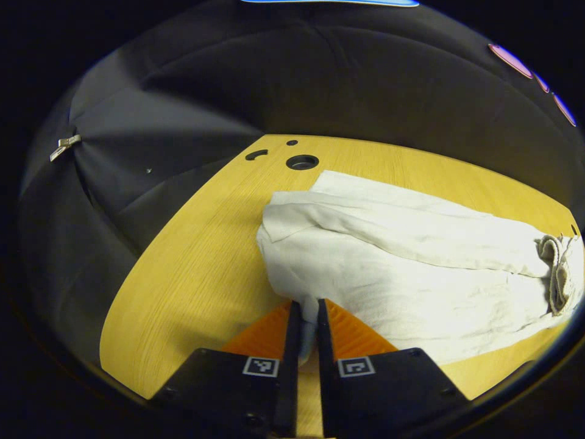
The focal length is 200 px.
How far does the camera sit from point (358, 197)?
0.238m

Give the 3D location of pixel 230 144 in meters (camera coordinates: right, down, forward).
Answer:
(-0.165, -0.218, 0.454)

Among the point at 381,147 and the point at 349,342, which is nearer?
the point at 349,342

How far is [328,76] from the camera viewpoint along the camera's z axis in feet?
0.799

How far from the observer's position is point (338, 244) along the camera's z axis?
17.3 cm

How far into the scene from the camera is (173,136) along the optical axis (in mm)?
392

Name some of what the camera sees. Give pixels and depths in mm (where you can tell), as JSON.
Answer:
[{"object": "metal clip", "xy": [64, 146]}, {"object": "wooden table", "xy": [194, 274], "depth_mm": 180}]

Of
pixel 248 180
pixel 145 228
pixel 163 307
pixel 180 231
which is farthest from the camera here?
pixel 145 228

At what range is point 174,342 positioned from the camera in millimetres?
121

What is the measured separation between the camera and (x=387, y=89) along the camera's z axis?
0.757 ft

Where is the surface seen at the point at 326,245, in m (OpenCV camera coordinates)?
(0.031, 0.027, 0.175)

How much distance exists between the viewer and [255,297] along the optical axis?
0.157 metres

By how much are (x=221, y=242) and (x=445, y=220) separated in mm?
264

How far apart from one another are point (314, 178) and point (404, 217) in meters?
0.151

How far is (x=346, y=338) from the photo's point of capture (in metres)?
0.082

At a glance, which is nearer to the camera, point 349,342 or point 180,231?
point 349,342

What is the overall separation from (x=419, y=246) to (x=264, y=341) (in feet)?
0.534

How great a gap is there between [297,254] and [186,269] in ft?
0.409
